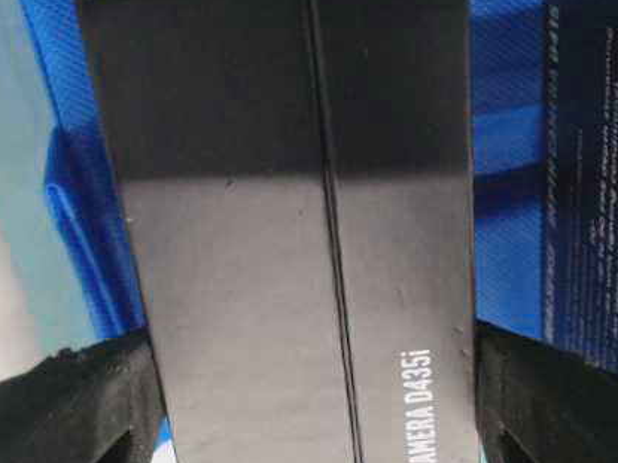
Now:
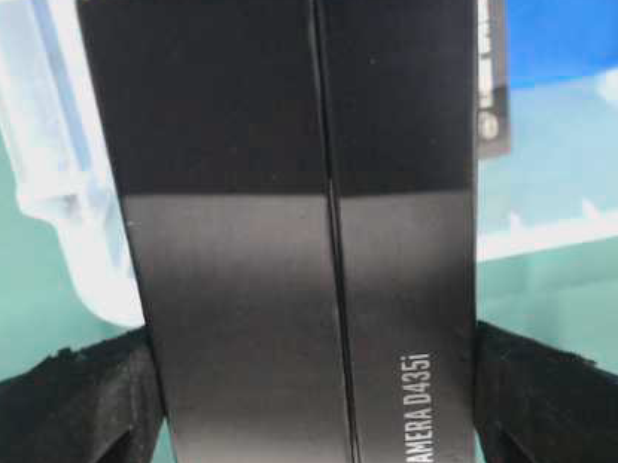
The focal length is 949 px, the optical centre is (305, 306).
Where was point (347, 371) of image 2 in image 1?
moved
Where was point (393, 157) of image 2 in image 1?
moved
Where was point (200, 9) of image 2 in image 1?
moved
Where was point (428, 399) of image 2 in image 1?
moved
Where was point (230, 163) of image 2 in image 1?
moved
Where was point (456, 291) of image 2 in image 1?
moved
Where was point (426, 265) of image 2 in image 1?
moved
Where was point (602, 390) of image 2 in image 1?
on the gripper
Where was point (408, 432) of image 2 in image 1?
moved
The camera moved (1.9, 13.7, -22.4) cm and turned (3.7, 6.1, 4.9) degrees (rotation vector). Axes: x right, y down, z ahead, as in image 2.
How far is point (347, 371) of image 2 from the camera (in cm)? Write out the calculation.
In image 1: it moved, so can't triangulate
Depth by eye ≈ 15.1 cm
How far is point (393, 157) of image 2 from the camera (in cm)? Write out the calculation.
In image 1: it moved, so can't triangulate
Depth by eye ≈ 13.2 cm
